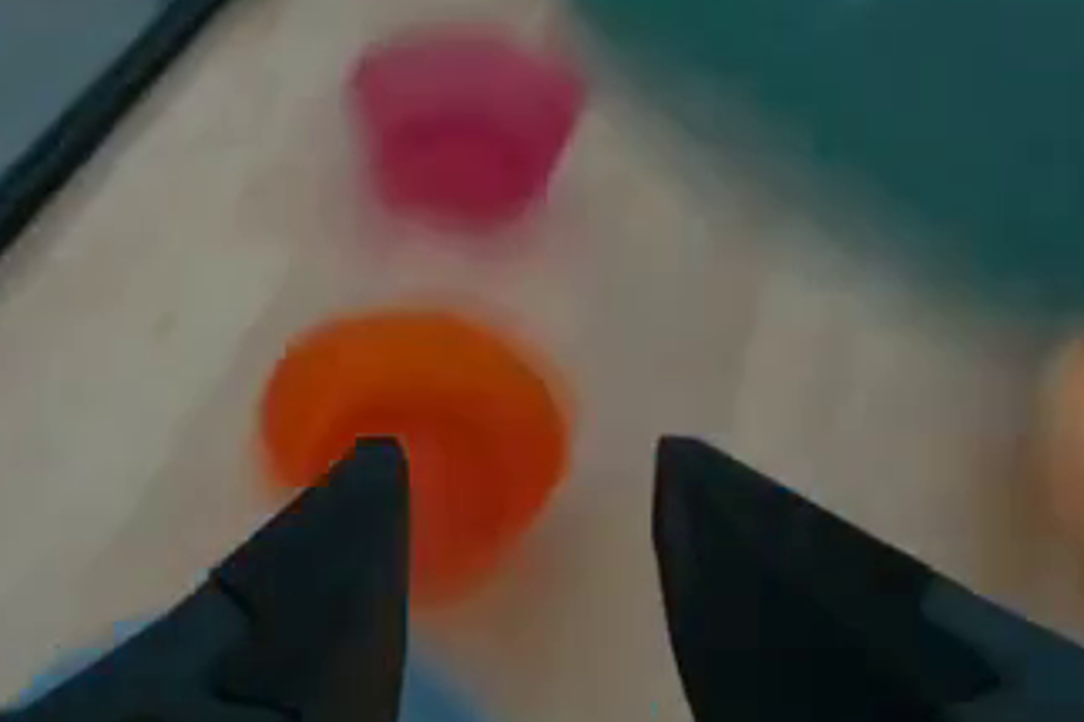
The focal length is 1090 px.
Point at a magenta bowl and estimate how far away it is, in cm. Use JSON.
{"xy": [464, 119], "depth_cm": 59.1}
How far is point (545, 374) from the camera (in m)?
0.432
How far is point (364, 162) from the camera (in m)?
0.571
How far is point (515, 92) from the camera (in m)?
0.587
